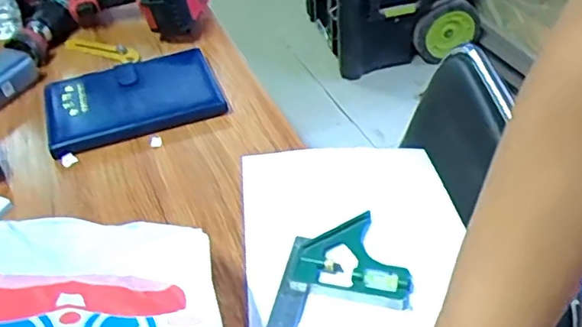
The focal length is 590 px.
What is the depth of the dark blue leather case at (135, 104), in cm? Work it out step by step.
Opposite edges: (46, 124), (215, 78)
Actual size ≈ 22.3 cm
Size in the image = √((215 - 46)² + (124 - 78)²) = 175 px
Distance = focal length · actual size / size in the image = 590 · 22.3 / 175 = 75.2 cm
